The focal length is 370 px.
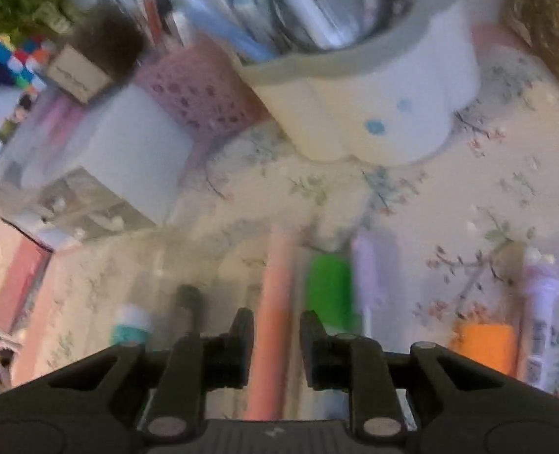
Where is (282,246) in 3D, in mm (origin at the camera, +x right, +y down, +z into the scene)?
(2, 12, 216)

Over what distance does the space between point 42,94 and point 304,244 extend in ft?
0.91

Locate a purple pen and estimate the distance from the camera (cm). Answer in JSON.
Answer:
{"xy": [539, 320], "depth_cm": 11.9}

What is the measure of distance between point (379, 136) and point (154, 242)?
0.20 meters

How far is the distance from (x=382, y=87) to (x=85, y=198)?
25.0cm

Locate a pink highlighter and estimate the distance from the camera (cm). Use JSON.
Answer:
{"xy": [275, 275], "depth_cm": 20.0}

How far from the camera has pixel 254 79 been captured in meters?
0.19

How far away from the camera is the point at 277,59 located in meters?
0.18

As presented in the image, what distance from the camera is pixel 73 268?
0.36 m

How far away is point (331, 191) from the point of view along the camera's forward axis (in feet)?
0.76

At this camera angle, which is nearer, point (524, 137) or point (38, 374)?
point (524, 137)

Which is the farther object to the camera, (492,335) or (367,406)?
(492,335)

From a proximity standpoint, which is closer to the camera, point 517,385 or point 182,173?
point 517,385

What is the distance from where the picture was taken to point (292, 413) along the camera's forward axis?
0.17m

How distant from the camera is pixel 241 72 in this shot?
0.20m

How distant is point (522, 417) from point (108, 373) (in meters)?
0.09

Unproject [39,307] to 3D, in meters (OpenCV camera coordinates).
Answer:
(-0.296, 0.098, 0.372)

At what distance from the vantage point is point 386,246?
0.630ft

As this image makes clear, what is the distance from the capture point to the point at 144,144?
29.7 cm
